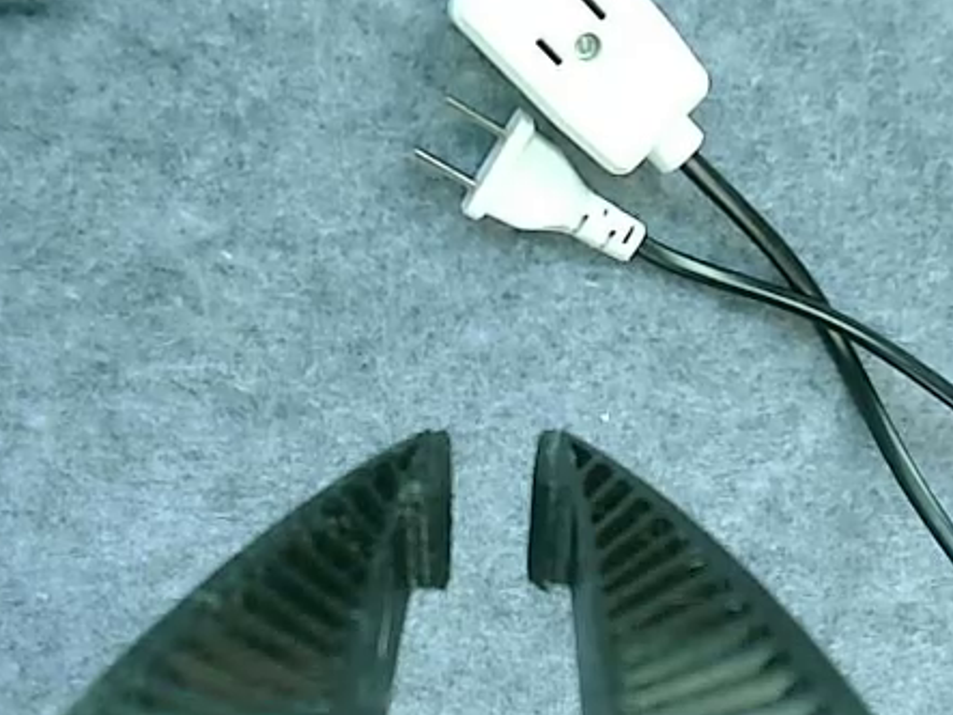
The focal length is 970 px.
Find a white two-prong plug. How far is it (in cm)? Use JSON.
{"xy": [528, 188], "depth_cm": 20.3}
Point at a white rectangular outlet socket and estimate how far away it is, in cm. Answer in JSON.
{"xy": [551, 7], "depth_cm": 18.6}
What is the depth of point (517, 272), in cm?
22.0
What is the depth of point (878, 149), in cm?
21.9
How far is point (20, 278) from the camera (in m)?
0.211
